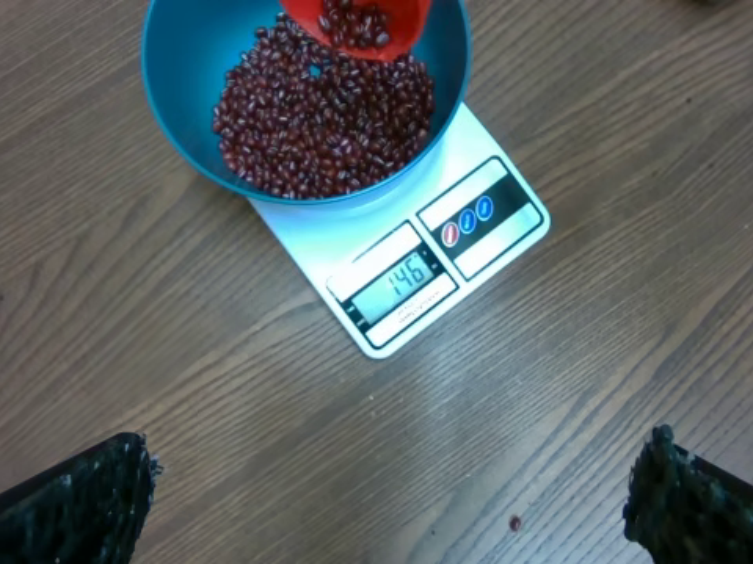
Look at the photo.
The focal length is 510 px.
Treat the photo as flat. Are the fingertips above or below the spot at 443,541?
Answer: above
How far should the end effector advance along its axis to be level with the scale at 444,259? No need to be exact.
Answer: roughly 24 cm
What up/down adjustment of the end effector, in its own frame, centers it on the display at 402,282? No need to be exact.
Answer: down by 7 cm
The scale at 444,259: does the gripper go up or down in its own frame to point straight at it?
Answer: down
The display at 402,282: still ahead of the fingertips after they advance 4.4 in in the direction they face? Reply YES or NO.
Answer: YES
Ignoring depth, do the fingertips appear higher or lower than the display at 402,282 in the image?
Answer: lower
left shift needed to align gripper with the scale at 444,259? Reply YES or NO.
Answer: NO
